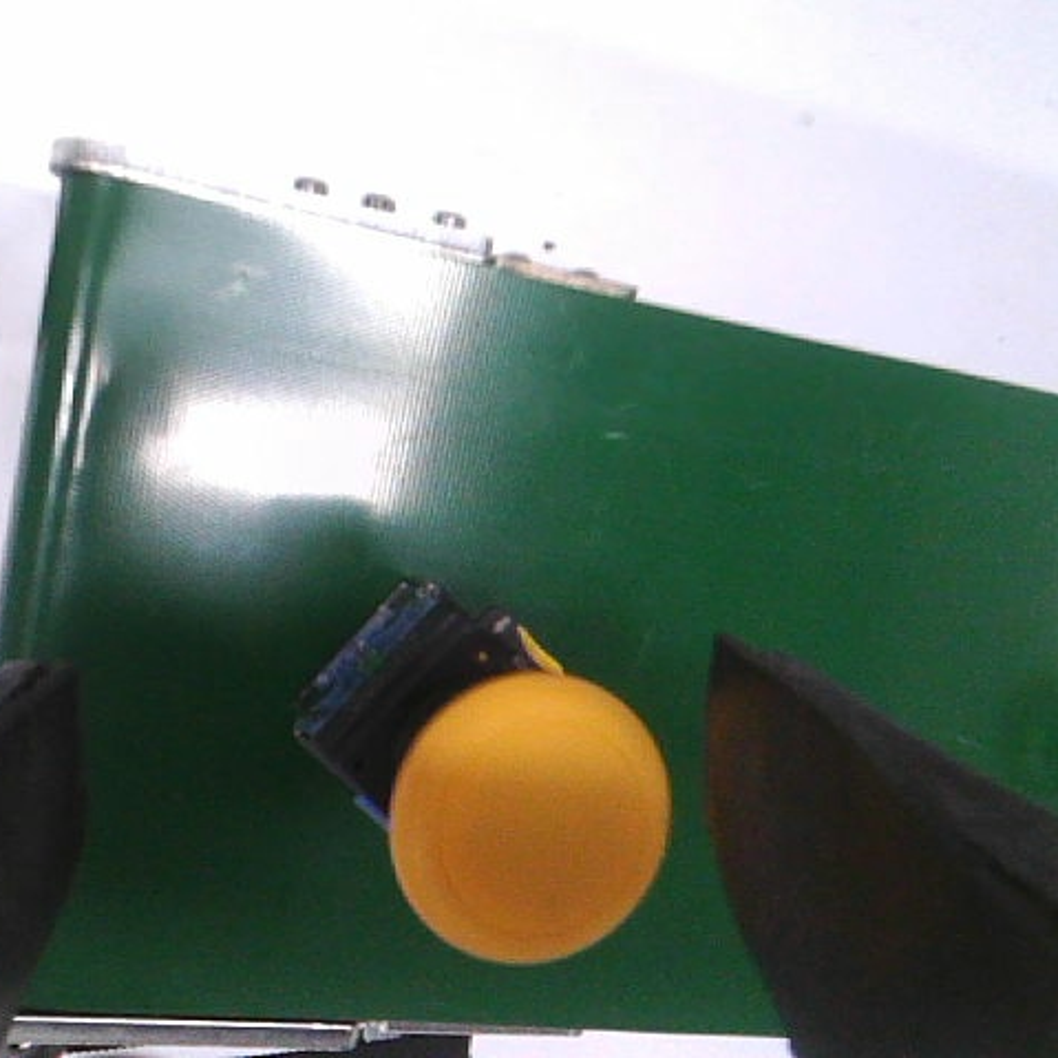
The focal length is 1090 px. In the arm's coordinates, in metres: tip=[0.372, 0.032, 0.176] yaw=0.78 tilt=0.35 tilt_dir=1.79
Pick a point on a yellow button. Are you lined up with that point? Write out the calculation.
Yellow button: at (506, 798)
Going straight down, the gripper lands at: (284, 623)
Offset right in the image ~ 0.018 m
Offset up in the image ~ -0.006 m
Image right, in the arm's axes = (cos(yaw), sin(yaw)) = (cos(0.78), sin(0.78)) = (0.711, 0.703)
Image up, in the arm's axes = (-sin(yaw), cos(yaw)) = (-0.703, 0.711)
Move = offset right * image right + offset up * image up = 0.018 * (0.711, 0.703) + (-0.006) * (-0.703, 0.711) = (0.017, 0.008) m
Target = tip + move = (0.372, 0.032) + (0.017, 0.008) = (0.389, 0.040) m
Length of the move = sqrt(0.017**2 + 0.008**2) = 0.019 m
Lined up (within 0.02 m)? 0.019 < 0.02, so yes
